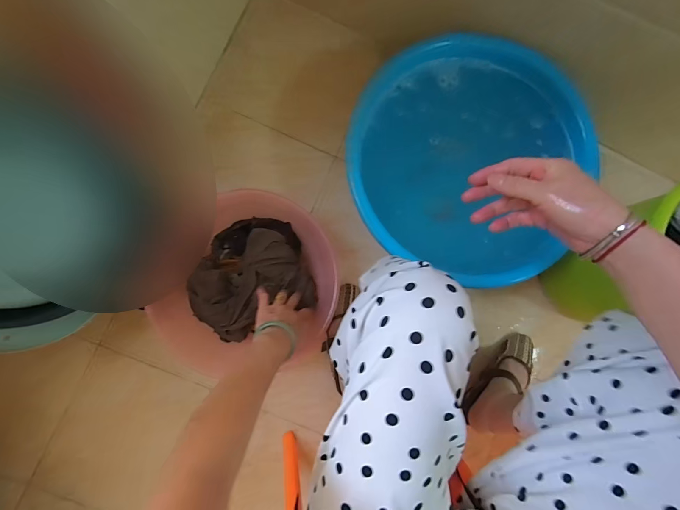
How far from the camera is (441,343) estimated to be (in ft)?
0.96

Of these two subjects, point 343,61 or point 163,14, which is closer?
point 163,14

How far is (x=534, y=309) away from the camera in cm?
76.7

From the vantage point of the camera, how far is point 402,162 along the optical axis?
2.085 feet

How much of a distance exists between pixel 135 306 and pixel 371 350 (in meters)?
0.57

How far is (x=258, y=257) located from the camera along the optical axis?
0.62m

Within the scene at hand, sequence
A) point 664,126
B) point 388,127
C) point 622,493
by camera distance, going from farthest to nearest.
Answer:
point 664,126 → point 388,127 → point 622,493

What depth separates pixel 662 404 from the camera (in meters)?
0.33

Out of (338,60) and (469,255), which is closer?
(469,255)

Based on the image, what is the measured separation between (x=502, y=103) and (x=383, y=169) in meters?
0.28

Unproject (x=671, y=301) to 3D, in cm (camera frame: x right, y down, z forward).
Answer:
(26.0, 3.7, 25.2)

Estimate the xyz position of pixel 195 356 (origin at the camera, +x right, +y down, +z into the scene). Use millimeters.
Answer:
(-313, 219, 693)

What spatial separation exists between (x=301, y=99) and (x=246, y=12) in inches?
8.90

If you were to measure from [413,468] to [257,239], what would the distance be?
17.68 inches

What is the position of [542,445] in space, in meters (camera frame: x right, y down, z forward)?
(0.255, 0.240, 0.404)

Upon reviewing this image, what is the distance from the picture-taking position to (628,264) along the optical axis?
272mm

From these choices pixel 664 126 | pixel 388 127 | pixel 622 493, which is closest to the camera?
pixel 622 493

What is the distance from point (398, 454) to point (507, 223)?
0.27m

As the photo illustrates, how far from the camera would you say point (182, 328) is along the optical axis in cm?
68.8

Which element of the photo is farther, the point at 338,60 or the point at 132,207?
the point at 338,60

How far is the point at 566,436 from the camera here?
38.7cm

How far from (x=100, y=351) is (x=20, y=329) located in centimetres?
17.3

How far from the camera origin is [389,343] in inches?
11.86
